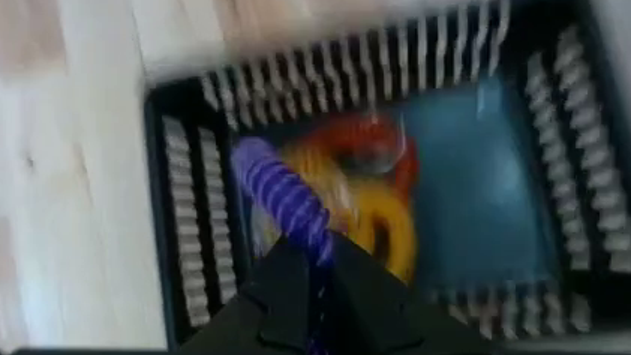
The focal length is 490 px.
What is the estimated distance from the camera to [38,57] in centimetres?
25.3

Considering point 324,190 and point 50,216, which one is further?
point 50,216

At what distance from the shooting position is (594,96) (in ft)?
0.527

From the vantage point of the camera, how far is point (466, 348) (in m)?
0.061

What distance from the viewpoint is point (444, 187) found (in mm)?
208

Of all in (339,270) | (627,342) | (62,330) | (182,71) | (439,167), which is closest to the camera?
(339,270)

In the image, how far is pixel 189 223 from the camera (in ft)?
0.608

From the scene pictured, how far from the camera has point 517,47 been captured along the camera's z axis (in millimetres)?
189

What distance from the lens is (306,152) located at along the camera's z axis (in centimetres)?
20.8

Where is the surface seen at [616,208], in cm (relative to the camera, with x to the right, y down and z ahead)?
(9.2, 1.0, 15.9)

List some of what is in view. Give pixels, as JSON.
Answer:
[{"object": "purple rubber band", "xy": [284, 201]}]

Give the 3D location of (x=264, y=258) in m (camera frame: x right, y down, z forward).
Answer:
(-0.010, 0.015, 0.088)

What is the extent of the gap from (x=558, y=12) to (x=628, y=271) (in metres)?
0.084

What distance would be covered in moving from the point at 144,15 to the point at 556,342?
228mm

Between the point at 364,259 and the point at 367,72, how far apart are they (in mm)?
119

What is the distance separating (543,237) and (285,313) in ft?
0.527

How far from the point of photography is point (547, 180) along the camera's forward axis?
197 mm

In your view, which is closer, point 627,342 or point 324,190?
point 627,342
